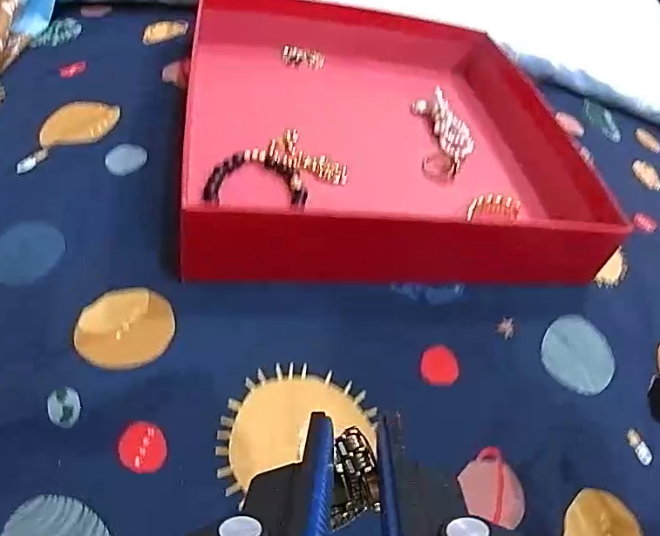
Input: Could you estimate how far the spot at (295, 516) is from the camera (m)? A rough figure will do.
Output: 0.08 meters.
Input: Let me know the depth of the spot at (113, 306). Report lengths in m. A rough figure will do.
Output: 0.23 meters.
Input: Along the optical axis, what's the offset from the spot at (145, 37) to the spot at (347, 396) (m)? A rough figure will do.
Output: -0.16 meters.
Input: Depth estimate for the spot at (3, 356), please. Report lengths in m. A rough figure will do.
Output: 0.20 meters.
